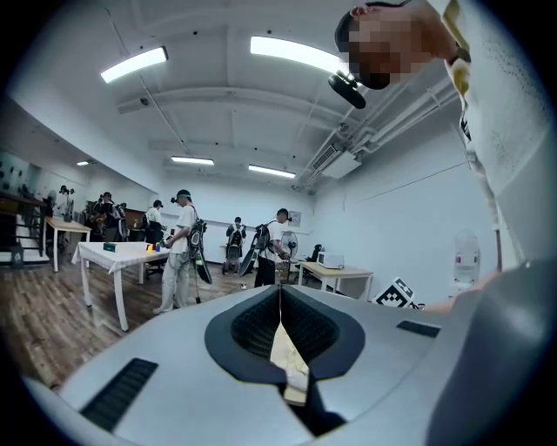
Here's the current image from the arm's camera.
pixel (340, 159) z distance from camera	2.67m
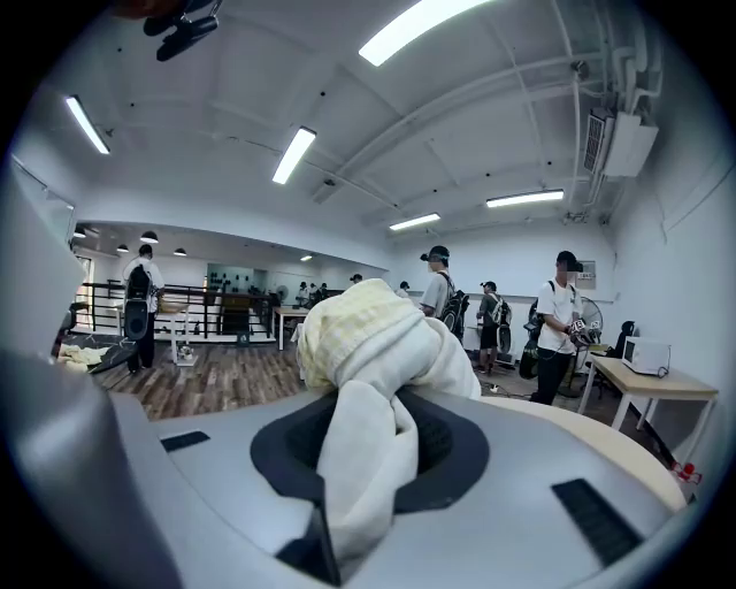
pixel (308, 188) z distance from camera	3.87m
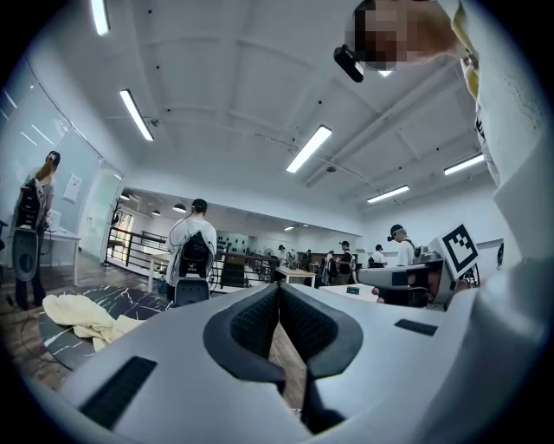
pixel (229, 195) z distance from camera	3.68m
